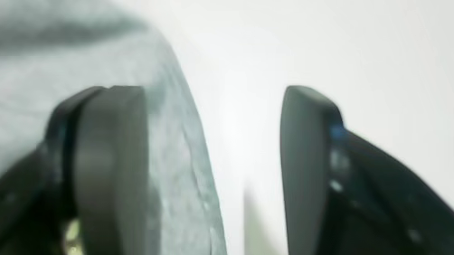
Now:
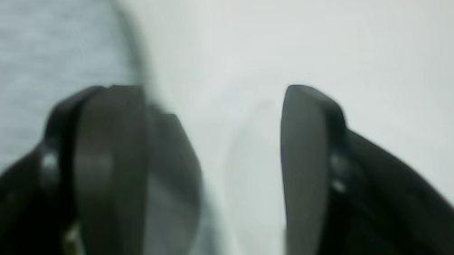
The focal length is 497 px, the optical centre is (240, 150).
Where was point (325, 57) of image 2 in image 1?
out of view
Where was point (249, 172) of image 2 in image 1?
out of view
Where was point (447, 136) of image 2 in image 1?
out of view
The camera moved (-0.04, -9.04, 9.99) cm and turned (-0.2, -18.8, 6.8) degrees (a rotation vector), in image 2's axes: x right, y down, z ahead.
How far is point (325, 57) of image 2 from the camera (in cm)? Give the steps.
In image 1: out of view, so can't triangulate
Depth by eye ≈ 11.1 cm
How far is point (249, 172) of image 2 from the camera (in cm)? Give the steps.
In image 1: out of view, so can't triangulate
Depth by eye ≈ 11.2 cm
